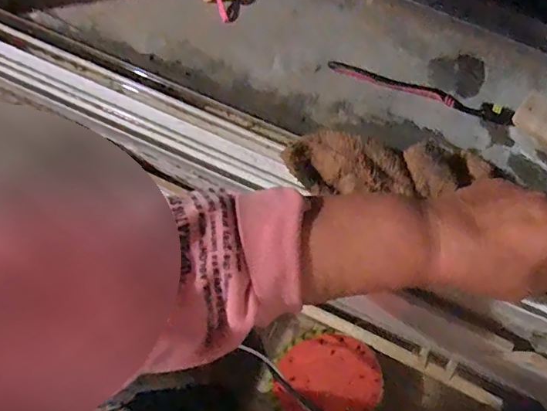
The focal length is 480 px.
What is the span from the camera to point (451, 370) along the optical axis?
947mm

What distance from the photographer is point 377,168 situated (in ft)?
1.270

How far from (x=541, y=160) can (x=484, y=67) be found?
109mm

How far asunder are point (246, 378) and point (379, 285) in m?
0.911

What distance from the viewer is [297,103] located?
1.561ft

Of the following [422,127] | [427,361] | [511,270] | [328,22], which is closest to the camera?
[511,270]

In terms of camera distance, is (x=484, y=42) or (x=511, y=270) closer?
(x=511, y=270)

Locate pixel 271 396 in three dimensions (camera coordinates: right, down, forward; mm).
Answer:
(1, 432, 1096)

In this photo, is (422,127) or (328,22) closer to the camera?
(422,127)

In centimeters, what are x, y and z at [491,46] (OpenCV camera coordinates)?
(21.9, -16.0, 45.9)

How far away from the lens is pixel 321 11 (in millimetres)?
496

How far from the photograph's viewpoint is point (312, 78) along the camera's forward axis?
0.483 metres

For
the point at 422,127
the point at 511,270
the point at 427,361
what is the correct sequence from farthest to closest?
the point at 427,361 → the point at 422,127 → the point at 511,270

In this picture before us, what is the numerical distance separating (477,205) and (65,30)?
442 mm

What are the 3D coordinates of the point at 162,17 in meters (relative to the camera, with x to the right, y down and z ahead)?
(-0.107, -0.188, 0.518)

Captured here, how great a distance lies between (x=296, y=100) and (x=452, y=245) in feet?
0.787

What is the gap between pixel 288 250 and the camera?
0.935ft

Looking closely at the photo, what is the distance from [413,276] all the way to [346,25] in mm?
299

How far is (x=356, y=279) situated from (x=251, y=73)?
275mm

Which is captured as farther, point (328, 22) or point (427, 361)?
point (427, 361)

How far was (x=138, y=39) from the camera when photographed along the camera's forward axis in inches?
20.21

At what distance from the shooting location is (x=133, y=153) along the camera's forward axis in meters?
0.515

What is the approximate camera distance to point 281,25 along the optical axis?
50.3 centimetres
